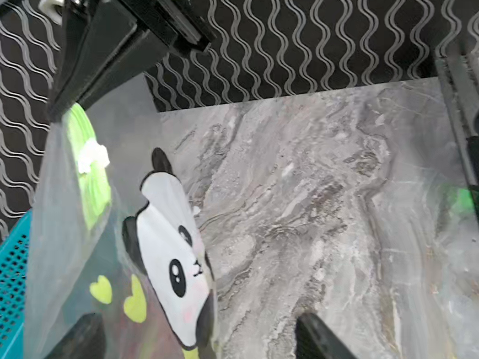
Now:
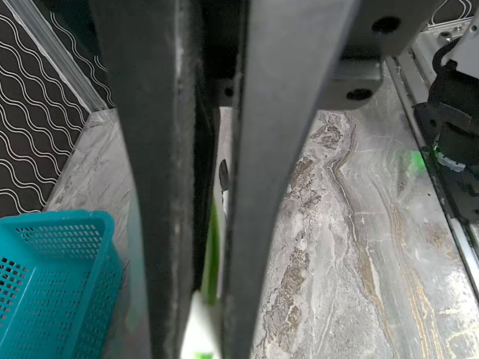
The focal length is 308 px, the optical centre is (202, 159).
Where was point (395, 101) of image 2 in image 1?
[447, 131]
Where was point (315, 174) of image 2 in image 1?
[344, 201]
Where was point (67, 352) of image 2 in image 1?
hidden
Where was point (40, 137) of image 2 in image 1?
hidden
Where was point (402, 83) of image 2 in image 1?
[458, 111]
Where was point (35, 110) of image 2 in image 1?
hidden
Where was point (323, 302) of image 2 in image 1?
hidden
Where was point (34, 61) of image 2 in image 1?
hidden
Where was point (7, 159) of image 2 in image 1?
hidden
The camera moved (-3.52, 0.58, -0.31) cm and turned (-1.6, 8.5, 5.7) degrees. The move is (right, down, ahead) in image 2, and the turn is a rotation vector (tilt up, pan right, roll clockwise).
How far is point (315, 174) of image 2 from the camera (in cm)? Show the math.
In image 1: (344, 201)
Lens distortion: small
Without the rotation = (344, 201) rotated by (1.6, -8.5, -5.7) degrees = (294, 179)
Parallax in x = 294 - 315 = -21 px
Pixels from centre = 294 - 202 = 92 px
Depth = (focal length · move right - pixels from centre · move ahead) / parallax = (308 · (-3.52) - 92 · (-0.31)) / (-21) = (-1084.16 - (-28.52)) / (-21) = -1055.64 / (-21) = 50.3 cm
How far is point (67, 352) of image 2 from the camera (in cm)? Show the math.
In image 1: hidden, so can't triangulate
Depth ≈ 34.7 cm
